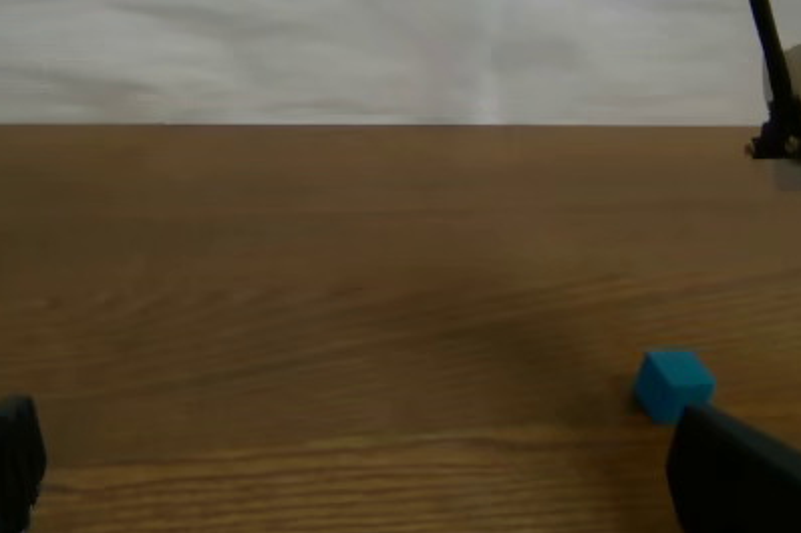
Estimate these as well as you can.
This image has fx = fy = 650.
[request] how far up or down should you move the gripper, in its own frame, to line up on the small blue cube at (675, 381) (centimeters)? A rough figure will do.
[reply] down: 15 centimeters
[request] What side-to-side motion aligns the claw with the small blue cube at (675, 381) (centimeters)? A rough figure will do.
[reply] right: 15 centimeters
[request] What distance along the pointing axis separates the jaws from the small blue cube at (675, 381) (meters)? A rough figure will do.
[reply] approx. 0.19 meters
